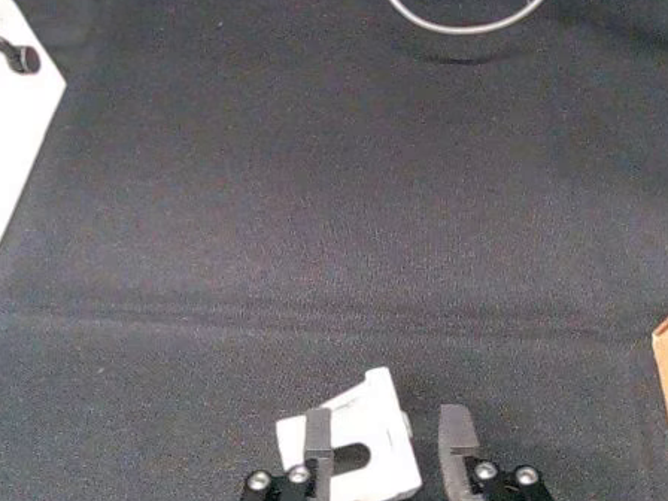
Distance of the point at x=115, y=60 from the lens? 300 mm from the camera.
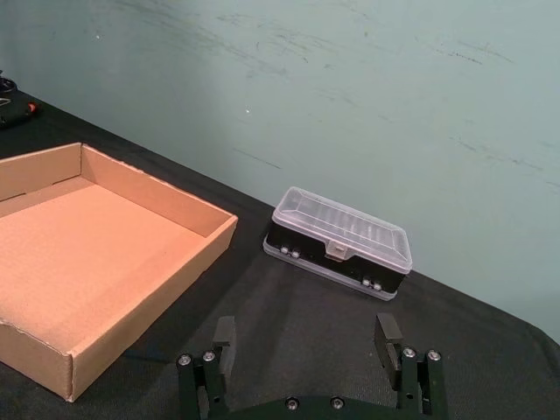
Distance of the point at x=152, y=116 from the lens? 811 mm from the camera.
